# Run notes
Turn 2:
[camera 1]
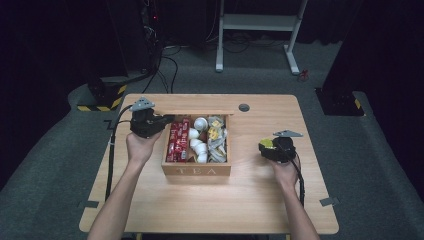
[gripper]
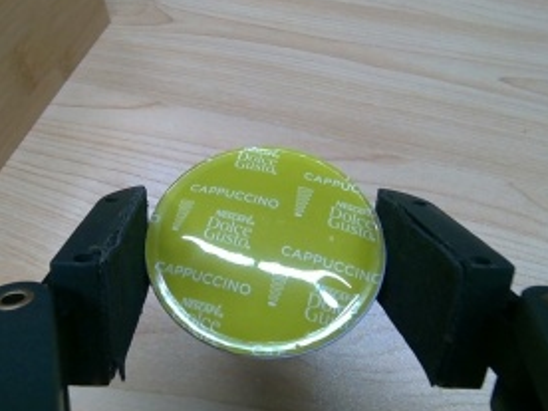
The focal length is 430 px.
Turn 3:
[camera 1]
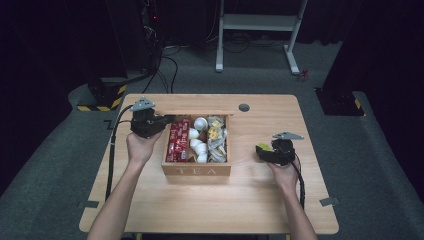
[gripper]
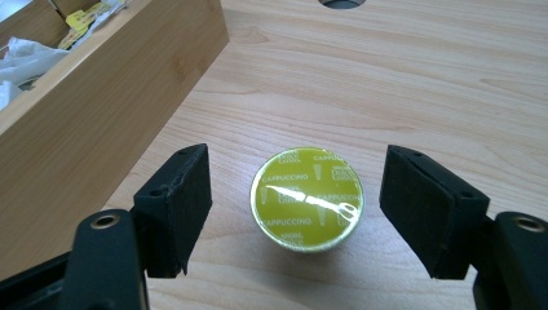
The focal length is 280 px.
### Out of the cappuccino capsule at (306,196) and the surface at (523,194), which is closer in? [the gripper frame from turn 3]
The cappuccino capsule at (306,196) sits closer.

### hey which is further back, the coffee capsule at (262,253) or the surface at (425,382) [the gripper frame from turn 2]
Probably the surface at (425,382).

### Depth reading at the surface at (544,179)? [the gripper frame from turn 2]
18.8 centimeters, roughly.

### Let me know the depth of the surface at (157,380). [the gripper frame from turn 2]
Maybe 14.0 centimeters.

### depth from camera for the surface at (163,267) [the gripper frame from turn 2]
Close to 8.2 centimeters.

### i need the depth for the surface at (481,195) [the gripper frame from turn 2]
Its depth is about 18.3 centimeters.

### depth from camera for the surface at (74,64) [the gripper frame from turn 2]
The depth is 21.5 centimeters.

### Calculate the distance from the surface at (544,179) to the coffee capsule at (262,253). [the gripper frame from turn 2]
Somewhere around 15.5 centimeters.

